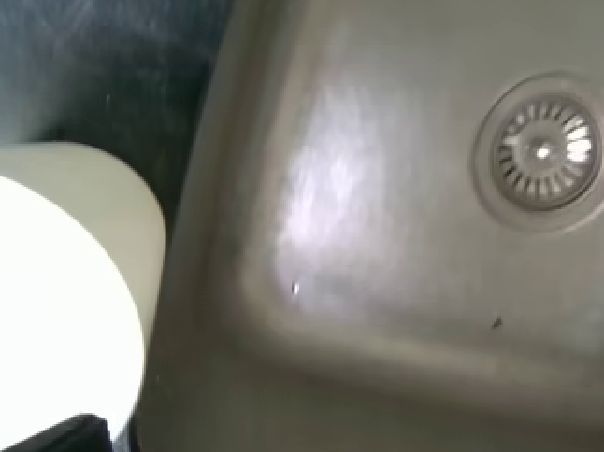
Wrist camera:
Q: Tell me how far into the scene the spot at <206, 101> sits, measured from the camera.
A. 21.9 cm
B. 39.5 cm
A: A
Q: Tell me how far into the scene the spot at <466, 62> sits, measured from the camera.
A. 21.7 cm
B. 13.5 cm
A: A
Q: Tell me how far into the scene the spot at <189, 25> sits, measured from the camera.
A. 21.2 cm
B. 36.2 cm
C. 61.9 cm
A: A
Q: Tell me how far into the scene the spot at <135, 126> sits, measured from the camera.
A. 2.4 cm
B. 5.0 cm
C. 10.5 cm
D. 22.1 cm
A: D
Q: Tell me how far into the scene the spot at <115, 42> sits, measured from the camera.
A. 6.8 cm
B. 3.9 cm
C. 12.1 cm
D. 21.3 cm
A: D
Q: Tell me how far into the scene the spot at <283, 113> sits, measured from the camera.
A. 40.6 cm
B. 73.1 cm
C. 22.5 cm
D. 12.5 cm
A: C
